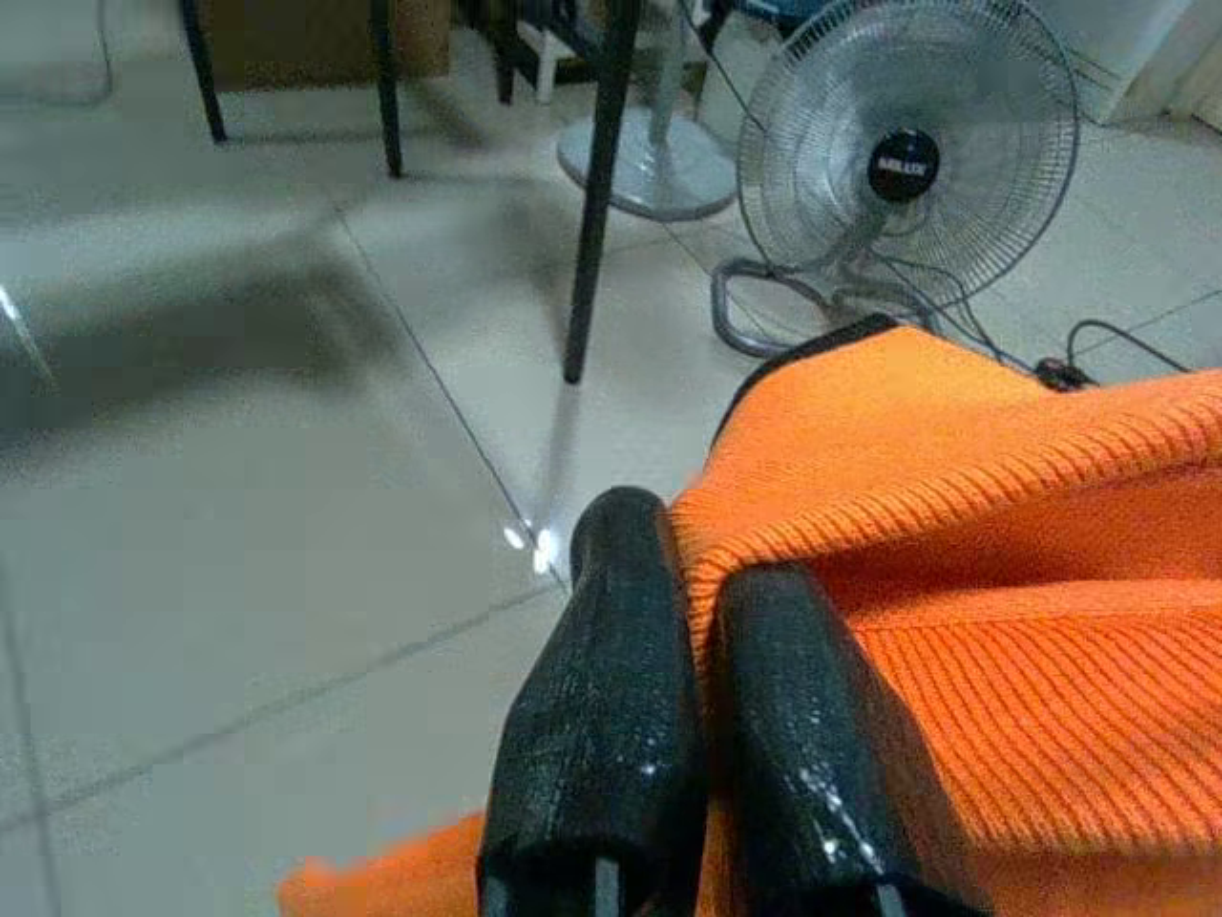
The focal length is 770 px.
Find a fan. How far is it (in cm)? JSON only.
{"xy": [905, 165], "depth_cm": 101.5}
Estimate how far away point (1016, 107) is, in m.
1.039
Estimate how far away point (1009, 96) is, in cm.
103.3
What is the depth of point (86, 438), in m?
0.885
